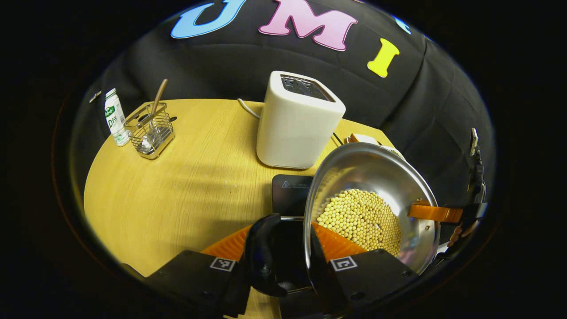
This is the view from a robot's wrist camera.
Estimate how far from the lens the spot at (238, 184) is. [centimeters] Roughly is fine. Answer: The spot at (238, 184) sits about 24 cm away.
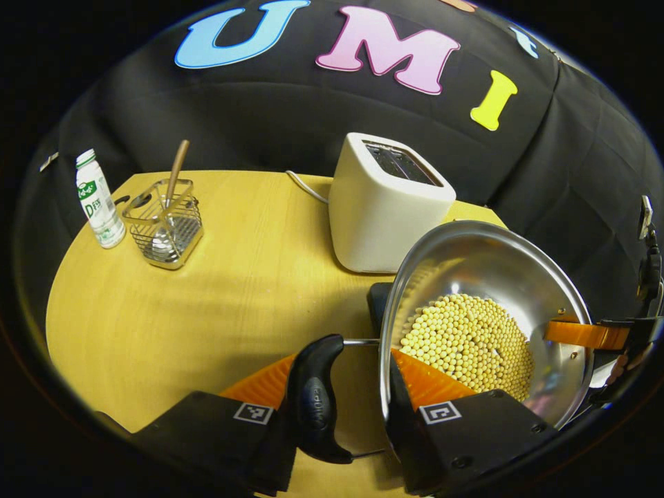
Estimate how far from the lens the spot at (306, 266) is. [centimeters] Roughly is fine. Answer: The spot at (306, 266) sits about 32 cm away.
